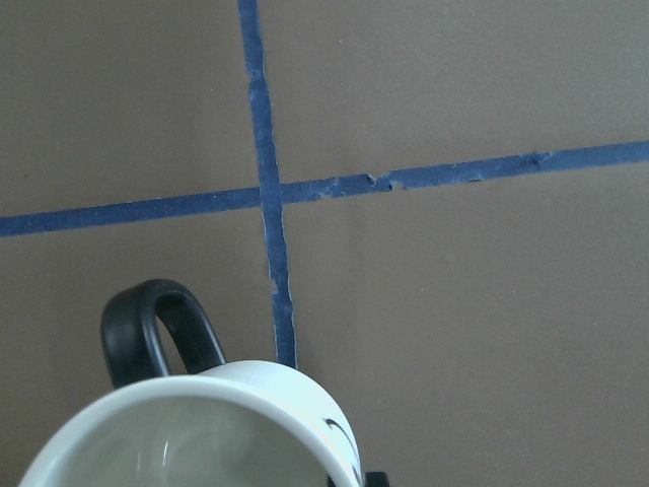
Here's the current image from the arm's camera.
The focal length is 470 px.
- How distant is the surface at (602, 201) from the surface at (233, 347) in millimeters? Number only.
= 188
- What's the depth to the surface at (307, 204) in millimeters? Number only.
= 227
- dist the surface at (330, 204) to the surface at (307, 204) in millimeters? Number only.
= 11
- What is the depth value of the surface at (581, 38) in millimeters? Number only.
= 231
- So how far is the surface at (423, 394) from the surface at (5, 92) in millimeters? Number only.
= 254
- What depth would a depth sensor at the camera report for the surface at (233, 347) in millimeters? Number only.
= 222
- Please tell me the depth of the surface at (423, 394) as seen from the camera. Report lengths in millimeters. Number only.
= 217
